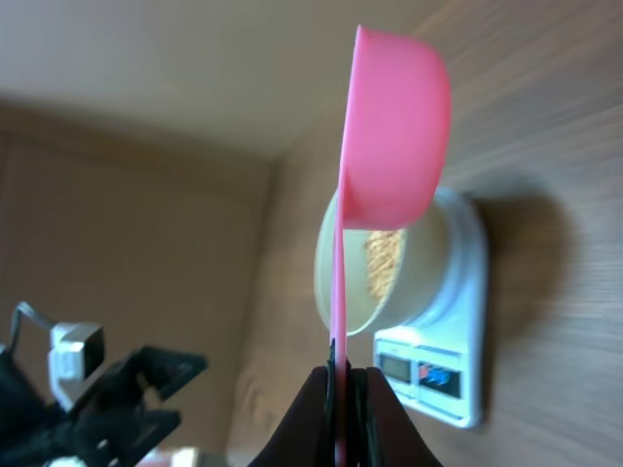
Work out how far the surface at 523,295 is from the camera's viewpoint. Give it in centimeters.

32.5 centimeters.

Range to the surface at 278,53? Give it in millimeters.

Depth: 691 millimeters.

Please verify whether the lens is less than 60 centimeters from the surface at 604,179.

yes

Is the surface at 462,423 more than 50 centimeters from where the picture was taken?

no

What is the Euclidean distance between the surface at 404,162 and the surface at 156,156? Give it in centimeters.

Estimated: 107.5 centimeters.

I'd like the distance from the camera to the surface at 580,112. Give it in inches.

I'd say 12.0 inches.

